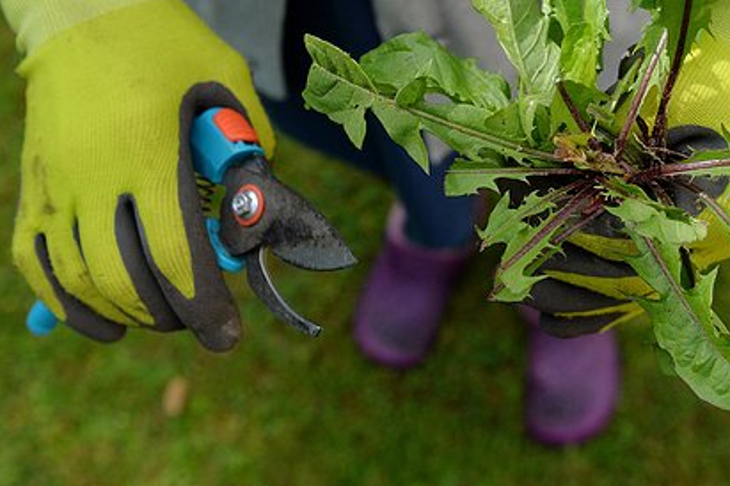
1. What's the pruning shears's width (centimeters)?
Approximately 7 cm.
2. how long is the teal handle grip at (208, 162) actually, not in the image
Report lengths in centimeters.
Approximately 15 cm.
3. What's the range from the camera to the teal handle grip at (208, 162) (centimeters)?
Approximately 73 cm.
